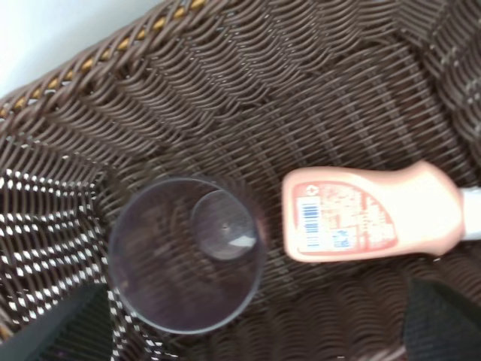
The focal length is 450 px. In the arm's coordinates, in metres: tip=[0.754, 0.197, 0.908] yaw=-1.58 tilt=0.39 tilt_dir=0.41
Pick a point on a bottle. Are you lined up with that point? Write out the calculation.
Bottle: pixel (344, 214)
Spot straight below the gripper: (288, 225)
Error right in the image ~ 0.031 m
Error up in the image ~ 0.007 m
Image right, in the arm's axes = (cos(yaw), sin(yaw)) = (cos(-1.58), sin(-1.58)) = (-0.009, -1.000)
Image up, in the arm's axes = (-sin(yaw), cos(yaw)) = (1.000, -0.009)
Move = error right * image right + error up * image up = 0.031 * (-0.009, -1.000) + 0.007 * (1.000, -0.009) = (0.007, -0.031) m
Target = tip + move = (0.754, 0.197) + (0.007, -0.031) = (0.761, 0.166) m
Distance to move = sqrt(0.007**2 + (-0.031)**2) = 0.032 m
Lined up (within 0.02 m)? 0.032 >= 0.02, so no
